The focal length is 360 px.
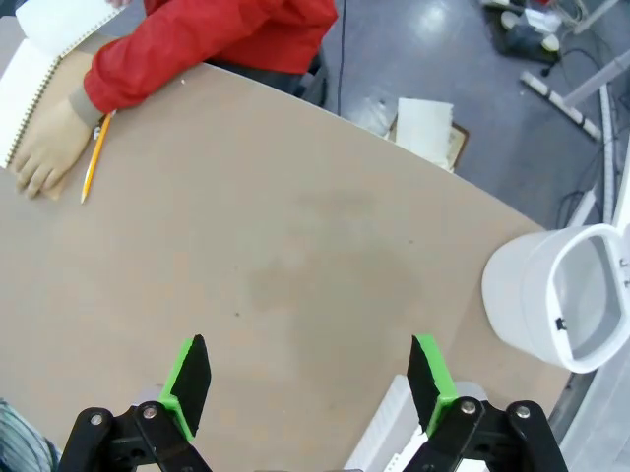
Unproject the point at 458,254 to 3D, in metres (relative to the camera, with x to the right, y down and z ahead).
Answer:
(0.166, 0.011, 0.391)

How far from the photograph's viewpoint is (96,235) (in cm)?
39.2

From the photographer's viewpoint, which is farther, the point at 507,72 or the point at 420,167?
the point at 507,72

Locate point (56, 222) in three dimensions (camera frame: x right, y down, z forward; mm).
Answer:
(-345, -30, 393)

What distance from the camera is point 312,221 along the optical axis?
393 mm

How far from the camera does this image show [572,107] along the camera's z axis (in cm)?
126.8

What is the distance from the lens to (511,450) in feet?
0.261

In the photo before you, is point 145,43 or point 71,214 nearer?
point 145,43

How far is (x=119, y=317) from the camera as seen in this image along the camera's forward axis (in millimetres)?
389

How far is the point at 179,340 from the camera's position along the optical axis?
38.8cm

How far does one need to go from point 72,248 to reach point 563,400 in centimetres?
181.0

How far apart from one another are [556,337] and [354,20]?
1.490 meters

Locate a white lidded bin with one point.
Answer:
(561, 296)

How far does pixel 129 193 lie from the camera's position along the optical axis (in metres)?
0.394

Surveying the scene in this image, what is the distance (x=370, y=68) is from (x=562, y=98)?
914 mm

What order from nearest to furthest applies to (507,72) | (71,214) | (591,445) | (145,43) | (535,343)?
1. (535,343)
2. (145,43)
3. (71,214)
4. (591,445)
5. (507,72)

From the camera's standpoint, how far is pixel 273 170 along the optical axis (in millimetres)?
395

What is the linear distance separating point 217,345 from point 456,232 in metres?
0.304
